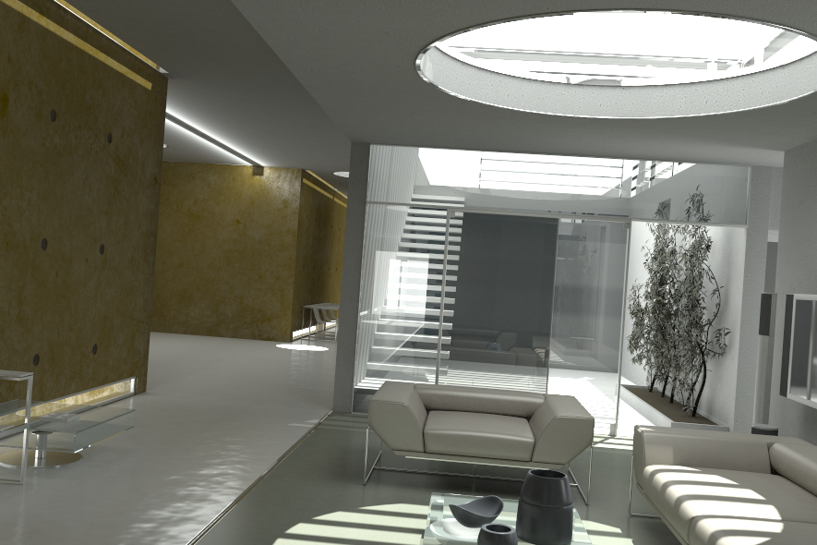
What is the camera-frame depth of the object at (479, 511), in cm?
401.4
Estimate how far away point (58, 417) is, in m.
5.361
